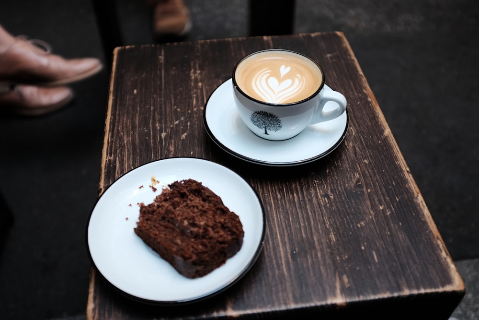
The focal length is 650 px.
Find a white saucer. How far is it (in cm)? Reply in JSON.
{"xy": [145, 261], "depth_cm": 58.2}
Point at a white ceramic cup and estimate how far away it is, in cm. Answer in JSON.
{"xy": [278, 86], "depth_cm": 66.9}
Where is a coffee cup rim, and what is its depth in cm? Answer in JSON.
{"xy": [278, 104], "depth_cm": 62.6}
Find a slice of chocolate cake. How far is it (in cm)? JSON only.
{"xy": [190, 228], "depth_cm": 59.1}
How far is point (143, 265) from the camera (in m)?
0.579
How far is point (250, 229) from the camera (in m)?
0.589
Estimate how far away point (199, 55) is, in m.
0.828
